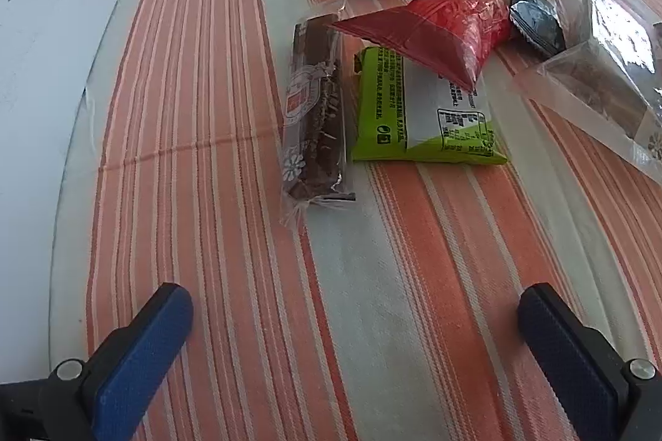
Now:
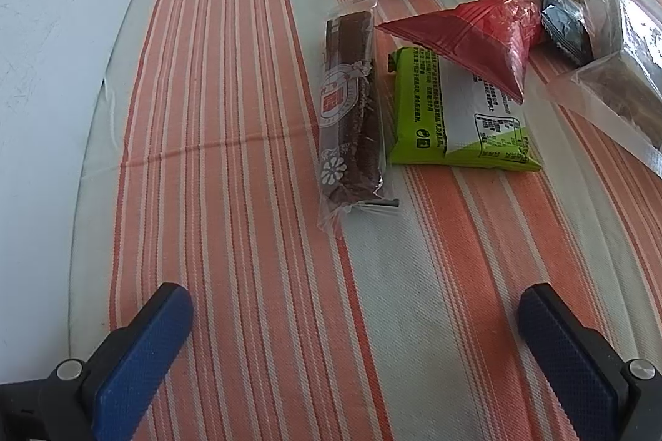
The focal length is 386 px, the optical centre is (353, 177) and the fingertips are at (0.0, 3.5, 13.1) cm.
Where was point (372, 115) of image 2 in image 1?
[334, 113]
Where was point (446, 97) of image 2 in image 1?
[409, 94]
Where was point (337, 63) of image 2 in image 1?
[302, 64]
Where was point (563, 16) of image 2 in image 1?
[535, 12]
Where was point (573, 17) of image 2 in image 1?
[545, 12]
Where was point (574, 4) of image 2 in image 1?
out of view
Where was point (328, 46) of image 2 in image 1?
[295, 49]
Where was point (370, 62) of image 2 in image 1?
[333, 62]
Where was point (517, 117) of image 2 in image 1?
[482, 111]
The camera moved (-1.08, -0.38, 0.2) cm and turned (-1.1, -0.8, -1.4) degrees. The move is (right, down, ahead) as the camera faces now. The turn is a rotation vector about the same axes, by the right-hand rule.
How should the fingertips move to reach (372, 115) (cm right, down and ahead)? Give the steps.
Match in image 1: (334, 113)
Lens distortion: small
Without the rotation = (334, 113) rotated by (1.1, 0.8, 1.4) degrees = (341, 105)
Disparity in x = 341 - 372 = -31 px
Pixels from centre = 341 - 353 = -12 px
Depth = (focal length * move right - pixels from centre * move ahead) / disparity = (386 * (-1.08) - (-12) * 0.2) / (-31) = (-416.88 - (-2.4)) / (-31) = -414.48 / (-31) = 13.4 cm
Right of the camera = (x - centre x) * depth / focal length = (372 - 353) * 13.4 / 386 = 0.7 cm
Down from the camera = (y - centre y) * depth / focal length = (115 - 177) * 13.4 / 386 = -2.2 cm
From the fingertips = (right, down, depth) - fingertips = (0.7, -2.2, 13.4) - (0.0, 3.5, 13.1) = (0.7, -5.7, 0.3) cm
If I closed now, would that point be between the fingertips? no
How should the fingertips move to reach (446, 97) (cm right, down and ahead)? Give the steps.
Match in image 1: (409, 94)
Lens distortion: small
Without the rotation = (409, 94) rotated by (1.1, 0.8, 1.4) degrees = (417, 87)
Disparity in x = 417 - 446 = -29 px
Pixels from centre = 417 - 353 = 64 px
Depth = (focal length * move right - pixels from centre * move ahead) / disparity = (386 * (-1.08) - 64 * 0.2) / (-29) = (-416.88 - 12.8) / (-29) = -429.68 / (-29) = 14.8 cm
Right of the camera = (x - centre x) * depth / focal length = (446 - 353) * 14.8 / 386 = 3.6 cm
Down from the camera = (y - centre y) * depth / focal length = (97 - 177) * 14.8 / 386 = -3.1 cm
From the fingertips = (right, down, depth) - fingertips = (3.6, -3.1, 14.8) - (0.0, 3.5, 13.1) = (3.6, -6.6, 1.7) cm
If I closed now, would that point be between the fingertips? no
